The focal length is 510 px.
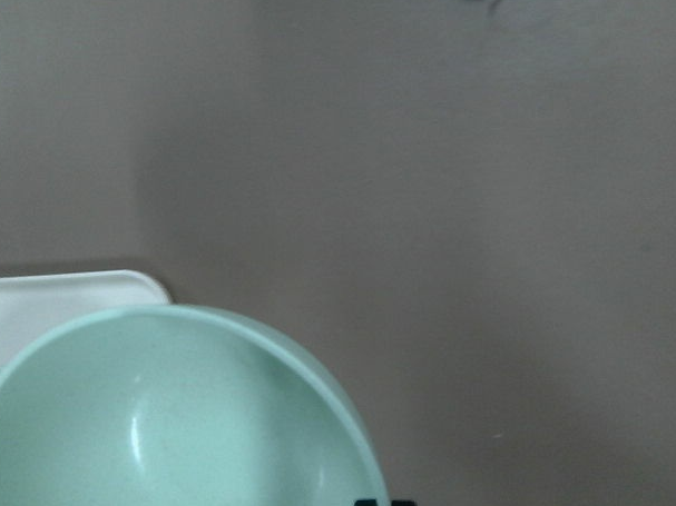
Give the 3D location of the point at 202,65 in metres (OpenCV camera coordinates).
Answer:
(-0.090, -0.124, 0.339)

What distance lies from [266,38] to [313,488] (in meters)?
0.264

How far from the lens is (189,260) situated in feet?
1.152

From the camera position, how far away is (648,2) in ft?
0.902

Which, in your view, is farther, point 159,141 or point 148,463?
point 159,141

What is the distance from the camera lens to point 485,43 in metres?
0.297

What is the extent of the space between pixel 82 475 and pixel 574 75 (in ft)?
1.012

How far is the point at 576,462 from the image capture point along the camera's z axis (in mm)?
299

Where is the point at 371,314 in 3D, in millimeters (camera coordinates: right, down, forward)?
(21, 38, 323)

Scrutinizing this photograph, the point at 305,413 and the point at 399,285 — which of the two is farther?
the point at 399,285

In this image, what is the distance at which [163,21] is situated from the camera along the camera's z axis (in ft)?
1.129

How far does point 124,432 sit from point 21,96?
29.1 cm

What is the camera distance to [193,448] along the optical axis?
0.207m

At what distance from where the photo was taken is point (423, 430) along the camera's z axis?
0.320m

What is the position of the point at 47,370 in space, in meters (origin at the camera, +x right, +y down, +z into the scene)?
(-0.111, 0.045, 0.196)

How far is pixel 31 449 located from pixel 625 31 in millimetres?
346

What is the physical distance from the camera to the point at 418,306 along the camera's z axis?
316 mm

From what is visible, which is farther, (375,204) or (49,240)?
(49,240)

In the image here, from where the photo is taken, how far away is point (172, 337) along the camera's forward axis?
8.06 inches

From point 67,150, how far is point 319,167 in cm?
18.8

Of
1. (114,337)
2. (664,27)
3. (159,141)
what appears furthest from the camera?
(159,141)

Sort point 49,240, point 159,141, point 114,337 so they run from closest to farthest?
point 114,337 < point 159,141 < point 49,240

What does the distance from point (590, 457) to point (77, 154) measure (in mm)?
388
